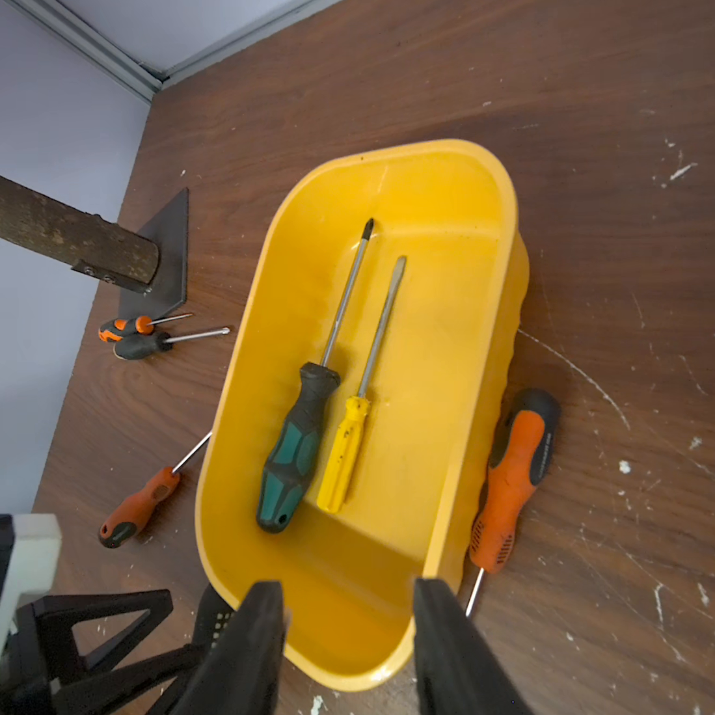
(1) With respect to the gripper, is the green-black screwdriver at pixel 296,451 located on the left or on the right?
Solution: left
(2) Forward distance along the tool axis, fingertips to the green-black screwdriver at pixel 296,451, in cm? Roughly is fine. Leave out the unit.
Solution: 17
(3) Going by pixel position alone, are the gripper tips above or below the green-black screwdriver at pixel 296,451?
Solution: below
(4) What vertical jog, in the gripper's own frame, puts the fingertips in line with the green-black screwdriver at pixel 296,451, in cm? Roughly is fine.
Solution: down: 9
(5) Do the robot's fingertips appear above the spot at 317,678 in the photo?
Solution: yes
